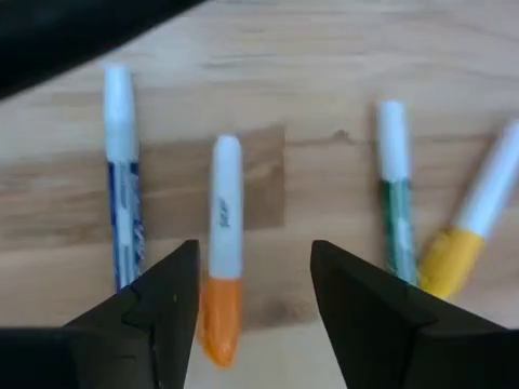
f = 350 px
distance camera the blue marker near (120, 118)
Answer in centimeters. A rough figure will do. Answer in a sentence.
Relative to the camera, the blue marker near (120, 118) sits at a depth of 11 centimetres.

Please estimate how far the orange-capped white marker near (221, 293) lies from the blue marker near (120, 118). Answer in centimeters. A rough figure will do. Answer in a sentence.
The segment joining the orange-capped white marker near (221, 293) and the blue marker near (120, 118) has a length of 7 centimetres.

